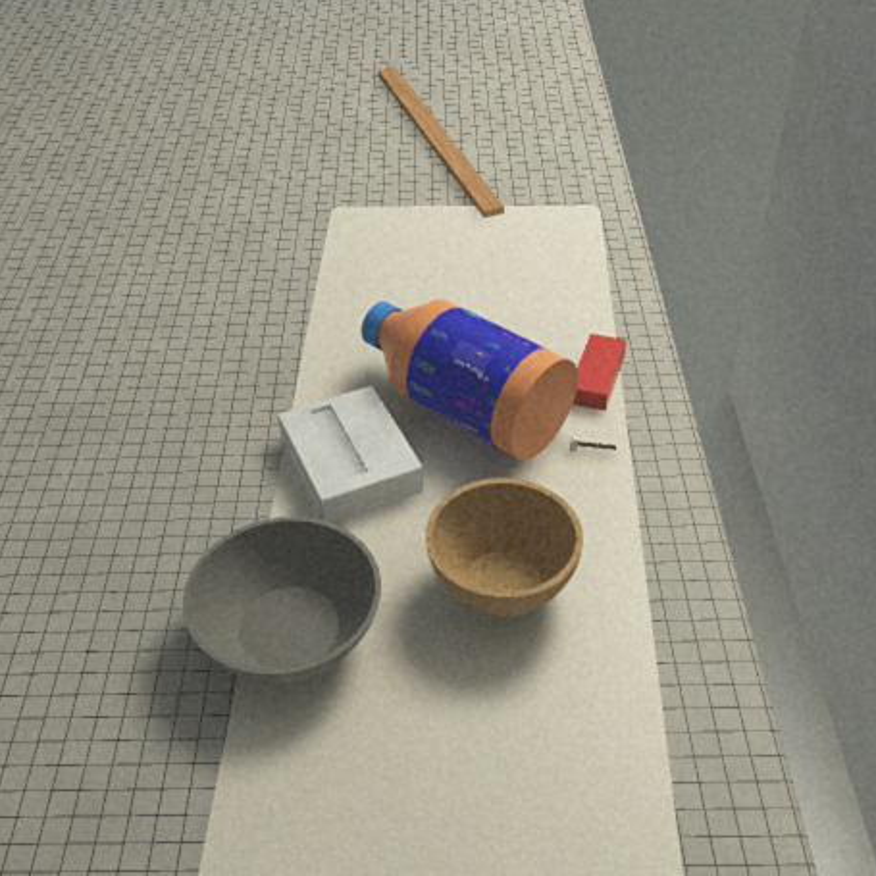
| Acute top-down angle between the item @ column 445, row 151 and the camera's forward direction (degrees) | 19 |
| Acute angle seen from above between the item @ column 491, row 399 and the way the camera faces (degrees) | 48 |
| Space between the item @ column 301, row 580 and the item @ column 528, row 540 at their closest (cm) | 3 |
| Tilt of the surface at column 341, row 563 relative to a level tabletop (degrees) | 58 |
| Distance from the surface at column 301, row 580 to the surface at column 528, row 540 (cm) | 13 |
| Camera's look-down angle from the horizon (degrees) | 44 |
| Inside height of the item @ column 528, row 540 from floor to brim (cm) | 4 |
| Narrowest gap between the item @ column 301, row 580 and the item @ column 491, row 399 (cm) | 11 |
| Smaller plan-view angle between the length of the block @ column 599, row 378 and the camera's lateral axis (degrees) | 71 |
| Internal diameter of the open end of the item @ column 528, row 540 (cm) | 7 |
